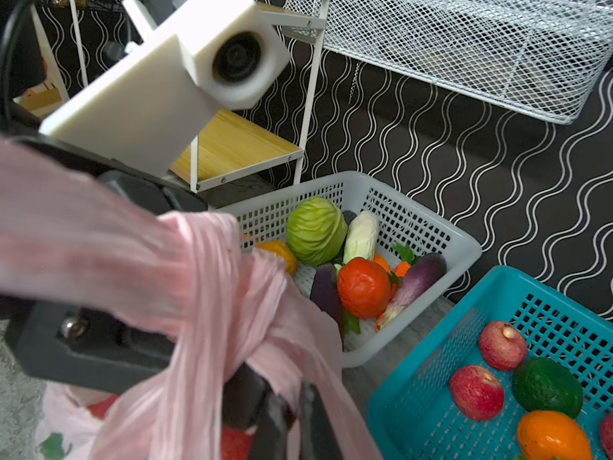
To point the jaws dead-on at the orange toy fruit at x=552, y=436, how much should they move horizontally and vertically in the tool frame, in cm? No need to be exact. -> 26 right, 25 down
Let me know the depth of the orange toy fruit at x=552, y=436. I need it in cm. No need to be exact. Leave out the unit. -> 34
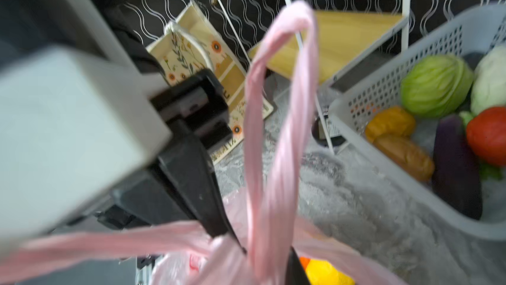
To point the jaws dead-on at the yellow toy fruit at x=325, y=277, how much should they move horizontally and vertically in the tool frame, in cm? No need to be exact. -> 8 right, 16 down
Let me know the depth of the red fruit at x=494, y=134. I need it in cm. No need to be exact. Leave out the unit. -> 25
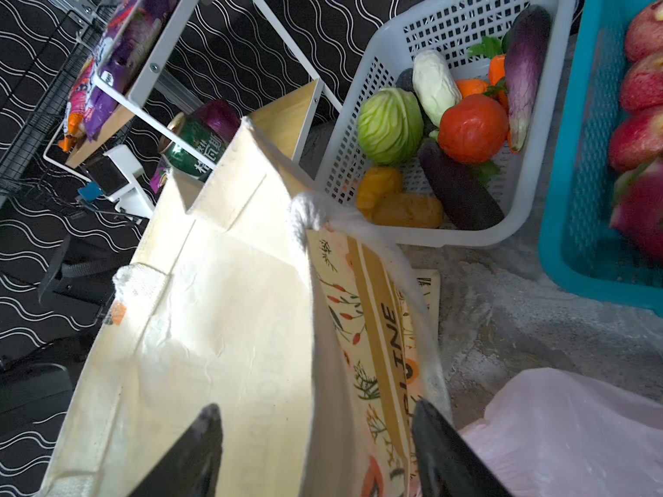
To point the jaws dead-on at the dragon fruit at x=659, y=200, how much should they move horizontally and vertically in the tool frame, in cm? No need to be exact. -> 25 right, 3 up
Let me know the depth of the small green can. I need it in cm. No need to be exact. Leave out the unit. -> 33
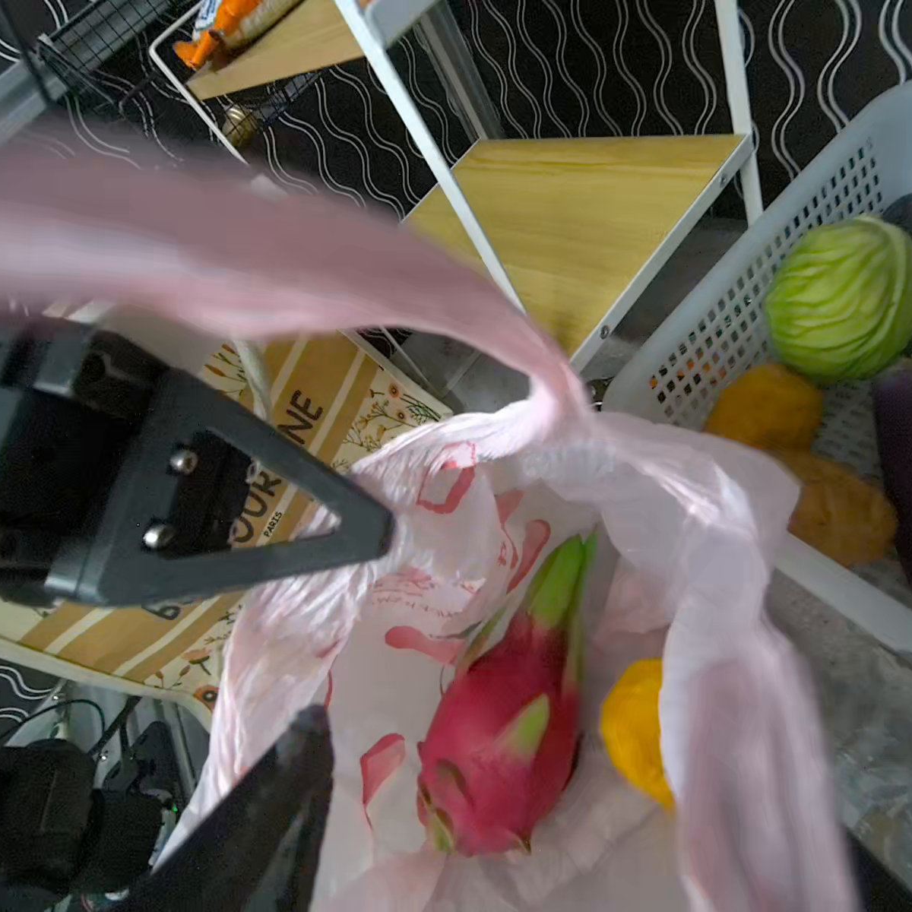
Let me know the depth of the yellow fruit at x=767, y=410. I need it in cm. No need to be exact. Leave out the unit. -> 33
